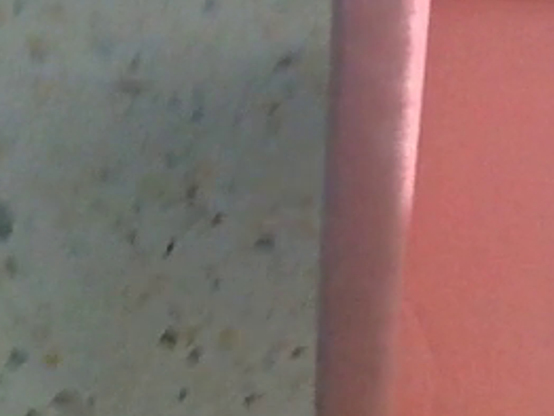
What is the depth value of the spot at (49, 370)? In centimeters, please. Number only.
12.2
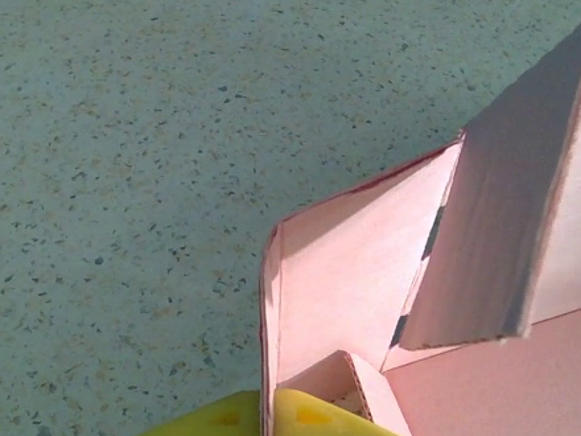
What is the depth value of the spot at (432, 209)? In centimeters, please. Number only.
10.4
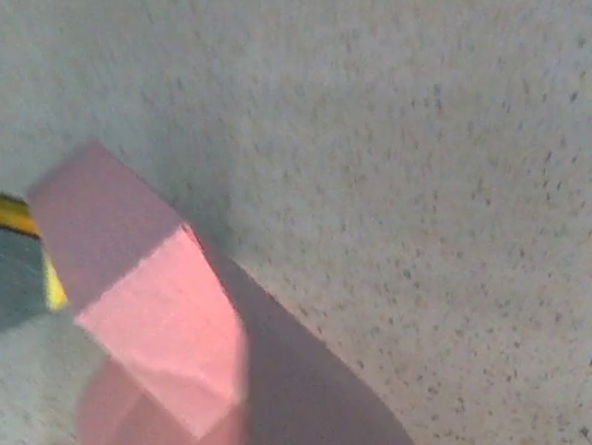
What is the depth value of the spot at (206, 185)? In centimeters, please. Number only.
36.6
